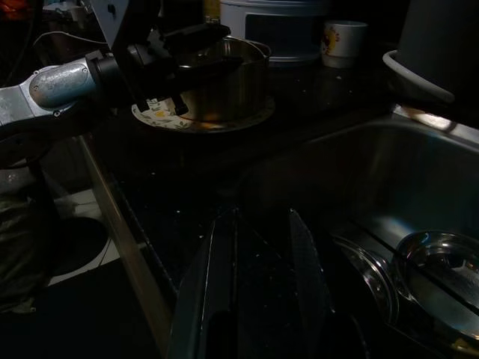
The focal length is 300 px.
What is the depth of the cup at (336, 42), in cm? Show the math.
Real span: about 8.0 cm
Edge pixels: (321, 40), (360, 47)
Span in the image = sqrt((360 - 321)^2 + (47 - 40)^2) = 40 px
Depth = focal length * real span / span in the image = 300 * 8.0 / 40 = 60.0 cm
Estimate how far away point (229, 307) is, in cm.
6.7
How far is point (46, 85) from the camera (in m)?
0.26
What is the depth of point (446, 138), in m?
0.45
